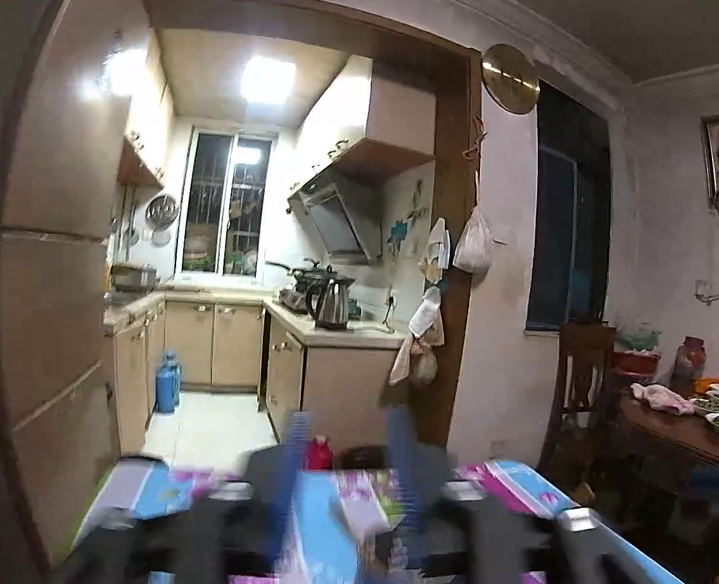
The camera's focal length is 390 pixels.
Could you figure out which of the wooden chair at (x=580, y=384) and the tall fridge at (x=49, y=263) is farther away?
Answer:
the wooden chair
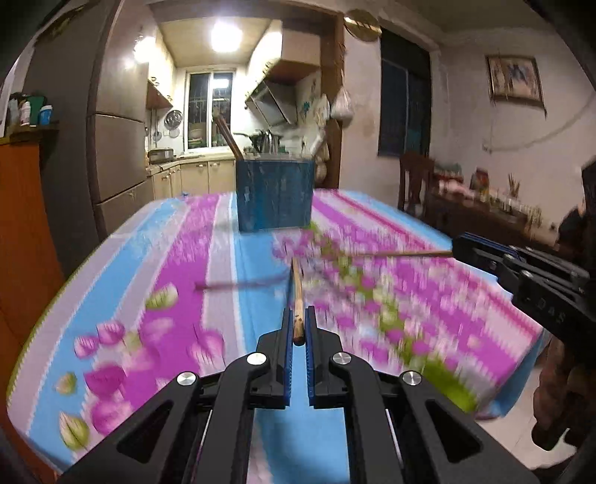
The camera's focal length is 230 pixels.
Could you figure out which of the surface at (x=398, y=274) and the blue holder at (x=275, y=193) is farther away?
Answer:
the blue holder at (x=275, y=193)
